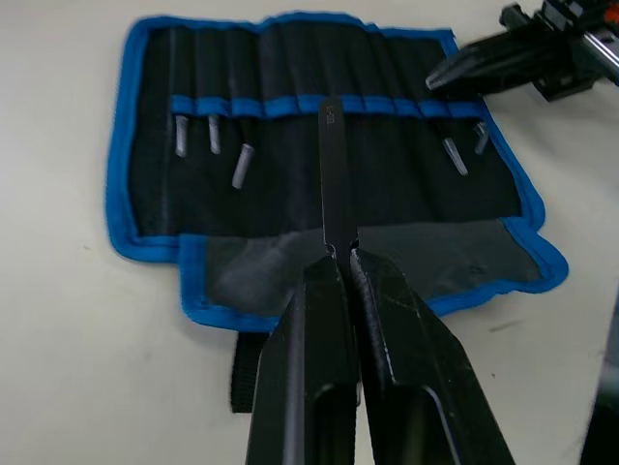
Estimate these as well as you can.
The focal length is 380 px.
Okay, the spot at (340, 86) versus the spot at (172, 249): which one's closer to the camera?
the spot at (172, 249)
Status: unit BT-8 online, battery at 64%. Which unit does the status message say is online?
BT-8
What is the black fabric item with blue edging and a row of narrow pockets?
A tool roll
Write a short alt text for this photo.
Robot gripper holding a flat black piece over an open tool pouch
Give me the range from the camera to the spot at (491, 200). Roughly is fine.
~21 centimetres
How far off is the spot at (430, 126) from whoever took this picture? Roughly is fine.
~23 centimetres
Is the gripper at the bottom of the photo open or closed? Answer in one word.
Closed
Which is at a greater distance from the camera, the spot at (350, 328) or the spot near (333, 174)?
the spot near (333, 174)
